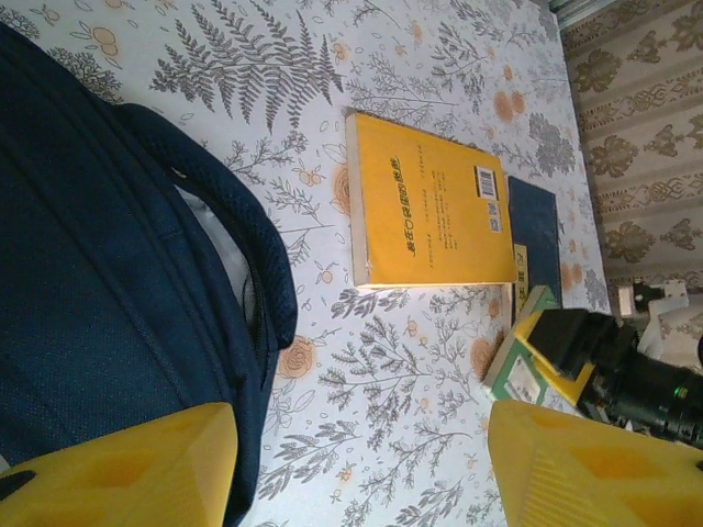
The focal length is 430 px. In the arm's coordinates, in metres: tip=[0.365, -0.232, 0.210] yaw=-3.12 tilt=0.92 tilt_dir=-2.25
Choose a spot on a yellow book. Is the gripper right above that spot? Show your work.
Yellow book: at (428, 194)
Spot straight below the gripper: (192, 389)
Offset right in the picture ≈ 0.224 m
Offset up in the picture ≈ 0.153 m
Picture right, in the arm's axes = (cos(yaw), sin(yaw)) = (cos(-3.12), sin(-3.12)) = (-1.000, -0.022)
Picture up, in the arm's axes = (-sin(yaw), cos(yaw)) = (0.022, -1.000)
Move = offset right · picture right + offset up · picture up = 0.224 · (-1.000, -0.022) + 0.153 · (0.022, -1.000) = (-0.221, -0.158) m
New position = tip + move = (0.365, -0.232) + (-0.221, -0.158) = (0.144, -0.390) m
Length of the move = √((-0.221)² + (-0.158)²) = 0.272 m
Lined up (within 0.02 m)? 0.272 ≥ 0.02, so no
